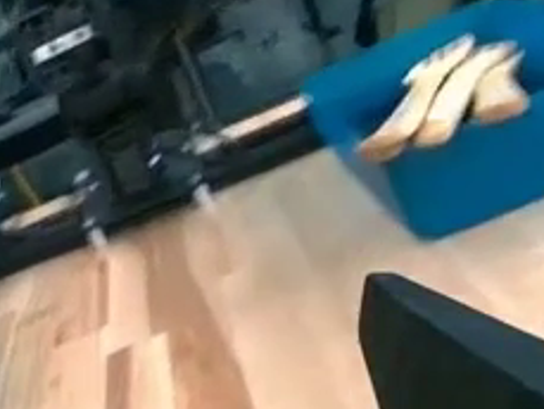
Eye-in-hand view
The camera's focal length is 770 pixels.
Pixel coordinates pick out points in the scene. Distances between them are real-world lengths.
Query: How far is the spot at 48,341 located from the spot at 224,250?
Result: approx. 153 millimeters
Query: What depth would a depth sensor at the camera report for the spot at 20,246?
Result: approx. 722 millimeters
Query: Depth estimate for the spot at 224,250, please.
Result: approx. 610 millimeters
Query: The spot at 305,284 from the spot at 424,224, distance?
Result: approx. 83 millimeters
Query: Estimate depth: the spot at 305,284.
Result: approx. 522 millimeters
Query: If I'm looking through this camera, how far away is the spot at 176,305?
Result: approx. 553 millimeters
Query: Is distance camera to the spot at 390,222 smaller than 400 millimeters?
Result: nope
